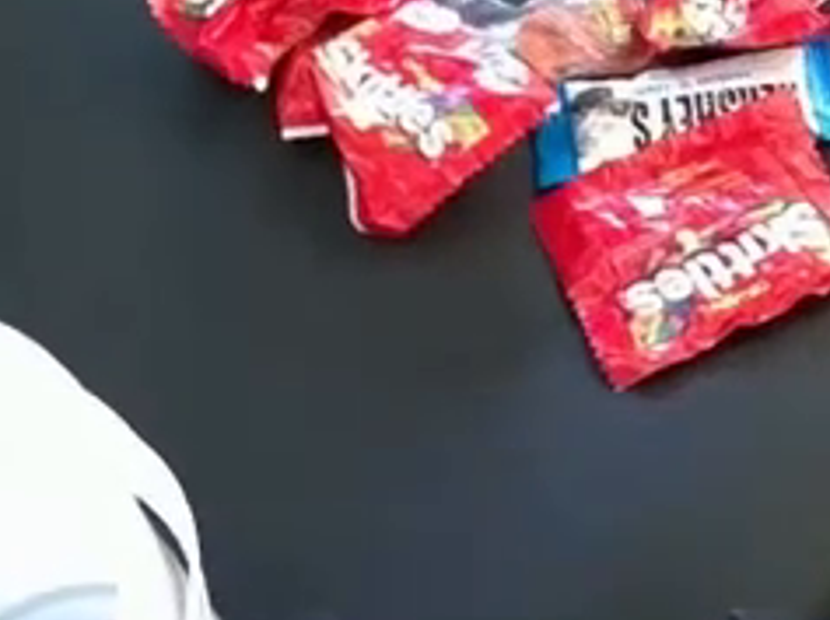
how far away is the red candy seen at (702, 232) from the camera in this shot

Depth: 32 cm.

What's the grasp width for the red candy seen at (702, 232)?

I'd put it at 8 cm.

